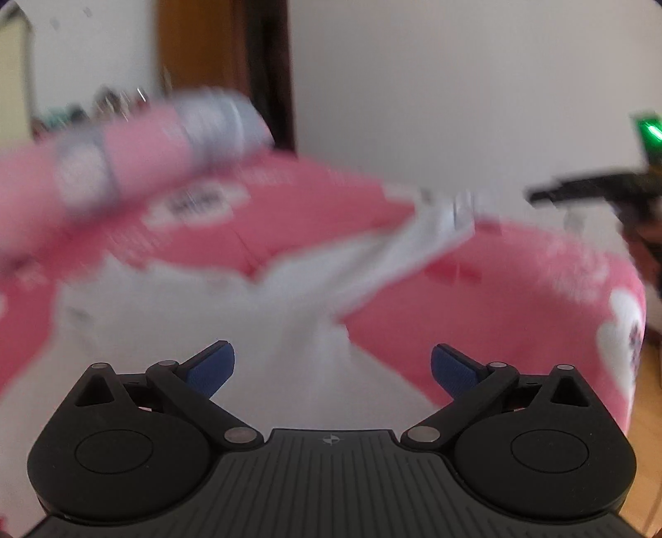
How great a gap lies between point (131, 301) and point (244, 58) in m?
2.53

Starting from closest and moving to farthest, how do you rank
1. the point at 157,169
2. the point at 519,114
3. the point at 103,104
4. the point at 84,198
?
the point at 84,198
the point at 157,169
the point at 519,114
the point at 103,104

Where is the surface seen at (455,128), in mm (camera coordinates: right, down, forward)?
(522, -627, 1198)

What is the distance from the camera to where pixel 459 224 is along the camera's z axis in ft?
1.59

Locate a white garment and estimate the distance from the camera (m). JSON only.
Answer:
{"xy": [232, 315], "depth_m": 0.300}

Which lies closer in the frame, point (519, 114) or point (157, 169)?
point (157, 169)

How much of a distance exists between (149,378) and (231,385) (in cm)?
17.1

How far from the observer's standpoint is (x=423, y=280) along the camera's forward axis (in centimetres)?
36.7

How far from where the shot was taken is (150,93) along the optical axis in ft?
5.47

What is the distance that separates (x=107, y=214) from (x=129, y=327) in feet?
1.37

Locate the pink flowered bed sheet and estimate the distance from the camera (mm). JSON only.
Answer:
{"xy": [497, 298], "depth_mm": 325}

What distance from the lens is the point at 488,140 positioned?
3.655 ft

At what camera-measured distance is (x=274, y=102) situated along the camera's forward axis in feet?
7.01

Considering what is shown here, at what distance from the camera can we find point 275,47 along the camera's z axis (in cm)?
184.4

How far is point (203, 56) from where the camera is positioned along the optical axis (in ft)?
5.75

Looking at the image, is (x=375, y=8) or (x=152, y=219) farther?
(x=375, y=8)

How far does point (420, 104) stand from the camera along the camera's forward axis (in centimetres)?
125.4

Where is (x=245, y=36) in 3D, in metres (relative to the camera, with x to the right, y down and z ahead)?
(-0.747, -1.929, 1.943)

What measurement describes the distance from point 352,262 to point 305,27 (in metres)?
1.83
